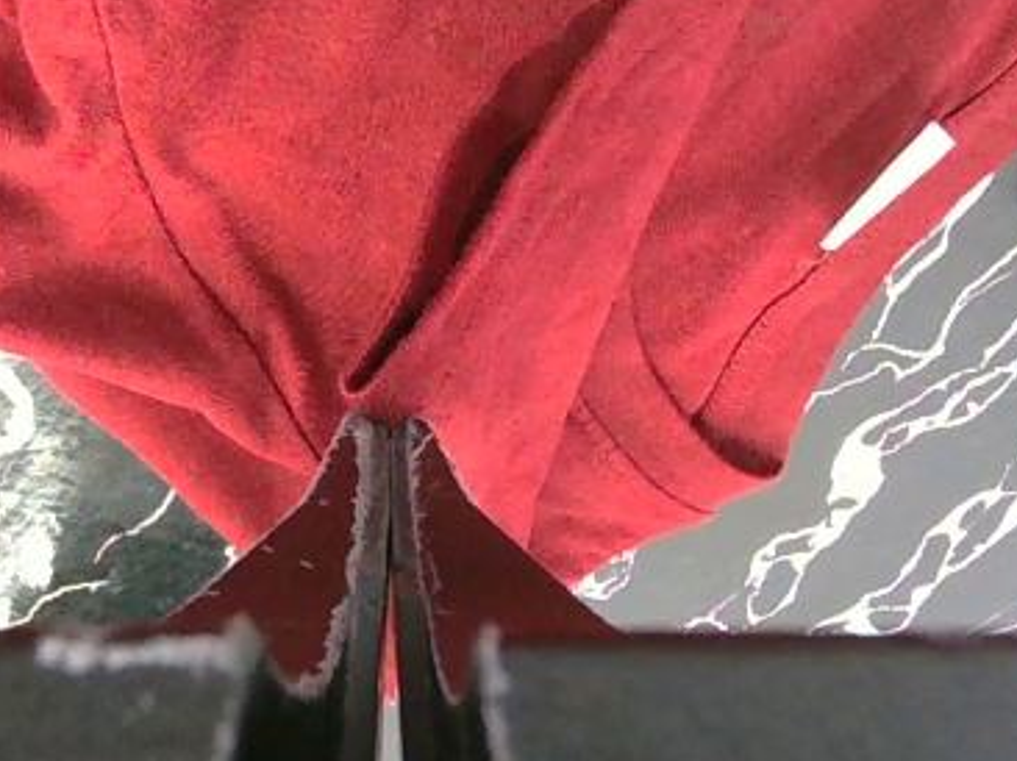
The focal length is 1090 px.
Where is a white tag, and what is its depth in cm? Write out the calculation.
Position in the image: (885, 187)
Edge pixels: (827, 248), (943, 132)
Span in the image = √((943 - 827)² + (248 - 132)²) = 164 px
Real span ≈ 3.3 cm
Depth = focal length × real span / span in the image = 1090 × 3.3 / 164 = 21.9 cm
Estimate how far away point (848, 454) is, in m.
0.298
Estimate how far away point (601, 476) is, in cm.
27.4
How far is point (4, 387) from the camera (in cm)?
25.0
